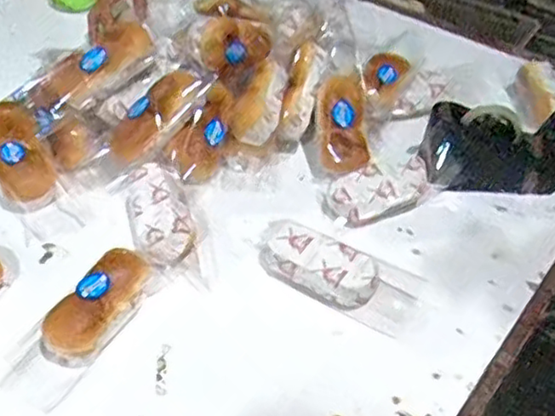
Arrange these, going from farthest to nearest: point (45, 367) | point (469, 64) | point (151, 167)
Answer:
point (469, 64)
point (151, 167)
point (45, 367)

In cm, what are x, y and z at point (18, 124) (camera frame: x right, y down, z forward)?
(-33.6, -10.8, 86.2)

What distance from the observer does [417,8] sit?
1.780 m

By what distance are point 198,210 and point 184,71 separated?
0.198 m

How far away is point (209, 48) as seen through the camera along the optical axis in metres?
0.921

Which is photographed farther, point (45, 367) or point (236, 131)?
point (236, 131)

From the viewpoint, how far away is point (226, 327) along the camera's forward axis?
2.449ft

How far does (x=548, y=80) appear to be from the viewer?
3.500 ft

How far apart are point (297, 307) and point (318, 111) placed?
0.300m

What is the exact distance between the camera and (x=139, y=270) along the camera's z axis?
2.490 feet

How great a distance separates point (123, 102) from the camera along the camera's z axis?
2.871ft

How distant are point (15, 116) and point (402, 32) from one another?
0.684 meters

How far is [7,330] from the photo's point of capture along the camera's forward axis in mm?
733

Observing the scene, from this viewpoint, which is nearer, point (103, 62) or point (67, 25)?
point (103, 62)

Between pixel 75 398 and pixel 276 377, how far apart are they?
210 mm

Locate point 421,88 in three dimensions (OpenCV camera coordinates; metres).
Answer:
(0.233, -0.194, 1.053)

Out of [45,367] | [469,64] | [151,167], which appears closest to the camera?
[45,367]

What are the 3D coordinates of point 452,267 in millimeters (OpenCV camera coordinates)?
(224, 76, 825)

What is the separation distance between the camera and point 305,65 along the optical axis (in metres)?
0.928

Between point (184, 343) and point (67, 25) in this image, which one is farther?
point (67, 25)

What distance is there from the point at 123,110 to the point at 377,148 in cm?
37.8

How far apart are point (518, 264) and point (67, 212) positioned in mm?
595

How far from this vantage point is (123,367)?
706 mm
